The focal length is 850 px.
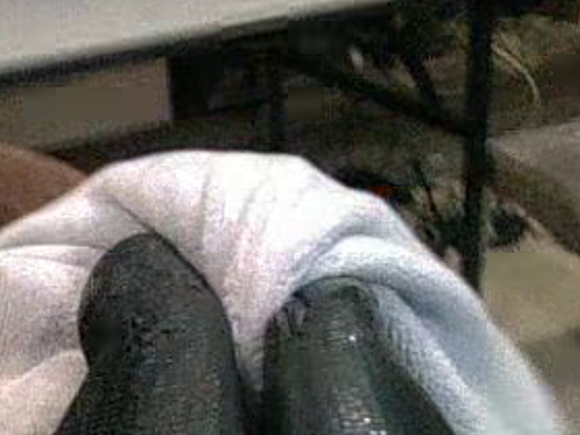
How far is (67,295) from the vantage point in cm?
10.4

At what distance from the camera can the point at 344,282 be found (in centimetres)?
8.8

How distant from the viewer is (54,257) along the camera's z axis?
0.11 metres

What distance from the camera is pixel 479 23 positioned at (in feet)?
3.78

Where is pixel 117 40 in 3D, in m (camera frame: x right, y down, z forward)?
(-0.179, -0.183, 0.865)

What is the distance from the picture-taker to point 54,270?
0.11m

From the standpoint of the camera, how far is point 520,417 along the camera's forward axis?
103 millimetres

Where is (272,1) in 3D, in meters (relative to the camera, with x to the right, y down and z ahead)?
(-0.022, -0.248, 0.984)

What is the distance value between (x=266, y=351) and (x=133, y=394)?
18 millimetres

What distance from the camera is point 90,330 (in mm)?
80

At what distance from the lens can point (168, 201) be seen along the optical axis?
97 millimetres

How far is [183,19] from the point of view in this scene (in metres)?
0.92

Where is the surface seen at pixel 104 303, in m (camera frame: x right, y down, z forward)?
(-0.018, 0.008, 0.081)

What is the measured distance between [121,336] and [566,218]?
46.29 inches

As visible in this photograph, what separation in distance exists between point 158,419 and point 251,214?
31mm
